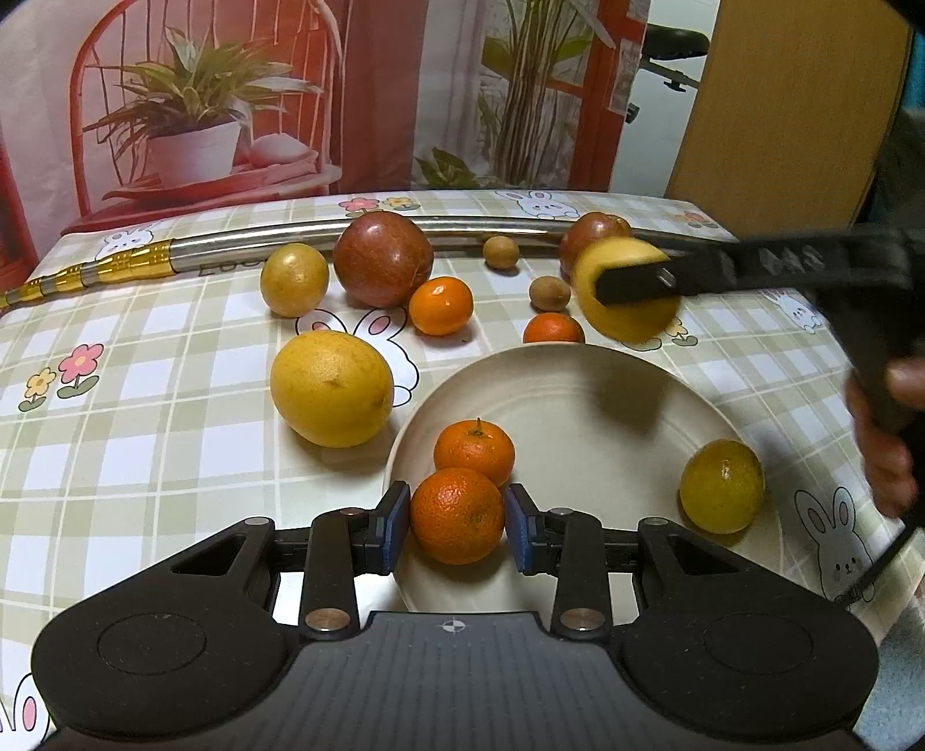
Query: Suppose the picture is mirrored left-to-right. Is the yellow-green fruit at (721, 487) then to the right or left of the orange at (458, 516)?
Result: left
Query: Looking from the bottom of the picture upward, is the dark red apple seen earlier than the yellow-green fruit at (721, 487)?
Result: no
Query: Would pulling the small tangerine at (441, 305) toward the yellow fruit at (293, 279) mean dragging it to the right in the image?
Result: no
Query: When painting this scene from back to front, would the orange at (458, 516) be painted before the dark red apple?
Result: no
Query: If this photo were rotated 180 degrees, would the yellow-green fruit at (721, 487) end up left of centre?
Result: yes
Query: Suppose a caption reads 'the orange at (458, 516) appears on the right side of the yellow fruit at (293, 279)'. Is the caption in error?
Result: no
